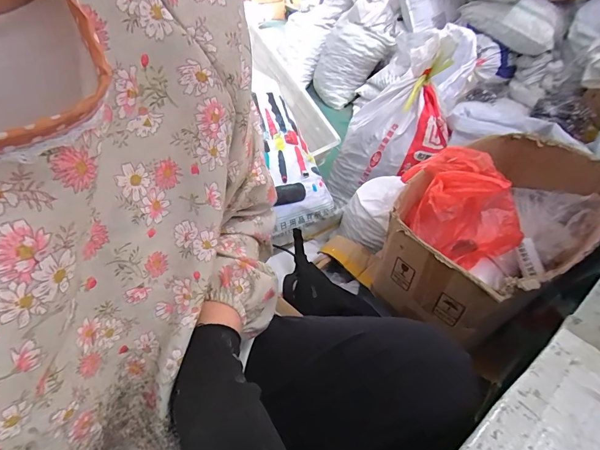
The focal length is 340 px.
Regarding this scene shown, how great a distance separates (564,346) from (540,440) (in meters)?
0.105

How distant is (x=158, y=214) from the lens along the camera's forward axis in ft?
0.681

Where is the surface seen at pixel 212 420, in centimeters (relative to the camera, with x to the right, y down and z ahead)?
(-5.4, 11.8, 20.4)

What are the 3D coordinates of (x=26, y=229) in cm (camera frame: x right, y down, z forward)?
(-9.6, 0.2, 11.3)

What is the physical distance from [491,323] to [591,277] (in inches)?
8.25

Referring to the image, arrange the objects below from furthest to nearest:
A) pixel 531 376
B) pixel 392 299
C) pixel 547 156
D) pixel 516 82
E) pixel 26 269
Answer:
1. pixel 516 82
2. pixel 547 156
3. pixel 392 299
4. pixel 531 376
5. pixel 26 269

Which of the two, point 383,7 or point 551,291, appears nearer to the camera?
point 551,291

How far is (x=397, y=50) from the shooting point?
7.925 ft

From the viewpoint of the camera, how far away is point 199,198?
218 millimetres

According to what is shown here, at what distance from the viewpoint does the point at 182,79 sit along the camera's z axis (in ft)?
0.603

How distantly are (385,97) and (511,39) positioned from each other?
1866 mm

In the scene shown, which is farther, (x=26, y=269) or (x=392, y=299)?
(x=392, y=299)

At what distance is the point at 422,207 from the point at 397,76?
78.55 inches

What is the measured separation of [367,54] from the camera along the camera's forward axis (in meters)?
2.495

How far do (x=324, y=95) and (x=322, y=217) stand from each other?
1.959 m

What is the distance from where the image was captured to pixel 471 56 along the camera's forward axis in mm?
1402

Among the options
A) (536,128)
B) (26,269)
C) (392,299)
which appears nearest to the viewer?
(26,269)

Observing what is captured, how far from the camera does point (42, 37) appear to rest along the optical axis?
12.2 cm

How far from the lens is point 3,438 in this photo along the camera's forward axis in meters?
0.142

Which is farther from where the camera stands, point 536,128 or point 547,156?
point 536,128

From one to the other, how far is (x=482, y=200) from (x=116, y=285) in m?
0.680

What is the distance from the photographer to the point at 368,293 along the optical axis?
77.1 cm

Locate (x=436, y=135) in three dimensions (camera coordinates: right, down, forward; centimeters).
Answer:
(41.4, -27.5, 108.2)
